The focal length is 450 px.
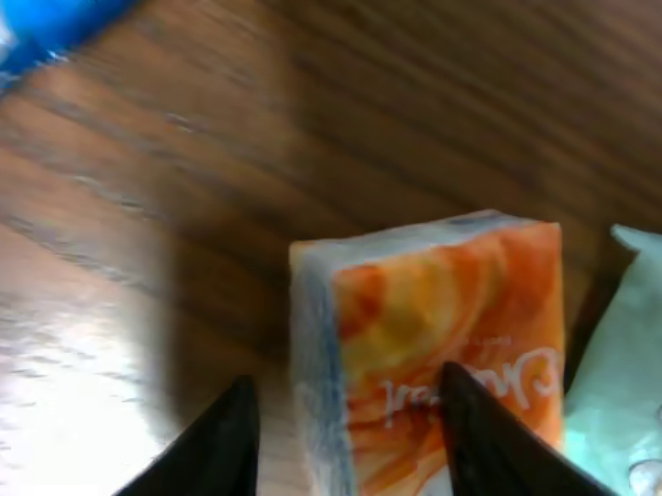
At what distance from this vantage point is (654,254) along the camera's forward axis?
0.333 feet

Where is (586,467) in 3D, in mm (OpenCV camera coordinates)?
(65, 56, 112)

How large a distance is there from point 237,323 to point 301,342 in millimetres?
15

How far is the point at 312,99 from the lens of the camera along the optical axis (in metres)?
0.10

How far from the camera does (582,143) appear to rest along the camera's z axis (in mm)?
117

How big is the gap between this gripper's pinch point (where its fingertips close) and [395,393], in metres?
0.02

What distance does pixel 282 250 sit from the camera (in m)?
0.10

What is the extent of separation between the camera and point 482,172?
11.2 cm

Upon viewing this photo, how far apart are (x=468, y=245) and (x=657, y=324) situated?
5.5 centimetres

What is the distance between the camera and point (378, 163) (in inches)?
4.15

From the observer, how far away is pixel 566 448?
11.5 cm

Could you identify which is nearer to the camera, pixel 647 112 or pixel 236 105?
pixel 236 105

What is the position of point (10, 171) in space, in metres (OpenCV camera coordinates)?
(-0.064, -0.015, 0.089)

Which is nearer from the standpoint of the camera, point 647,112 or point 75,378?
point 75,378

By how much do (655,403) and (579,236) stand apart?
4.4 centimetres

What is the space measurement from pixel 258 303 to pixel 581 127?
0.10 m

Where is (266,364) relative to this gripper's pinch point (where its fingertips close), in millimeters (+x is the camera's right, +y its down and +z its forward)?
(-16, -7, 10)

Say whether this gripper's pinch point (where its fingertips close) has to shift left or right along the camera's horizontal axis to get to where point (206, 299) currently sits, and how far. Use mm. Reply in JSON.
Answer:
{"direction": "left", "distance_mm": 29}

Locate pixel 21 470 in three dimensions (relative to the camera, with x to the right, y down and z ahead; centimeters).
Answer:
(-6.6, 4.8, 9.6)

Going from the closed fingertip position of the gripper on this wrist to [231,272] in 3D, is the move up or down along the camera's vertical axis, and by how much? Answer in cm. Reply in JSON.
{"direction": "up", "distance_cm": 2.9}

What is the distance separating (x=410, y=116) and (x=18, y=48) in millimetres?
77

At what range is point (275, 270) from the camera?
0.338 feet

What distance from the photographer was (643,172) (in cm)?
12.2

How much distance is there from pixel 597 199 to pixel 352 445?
93 millimetres
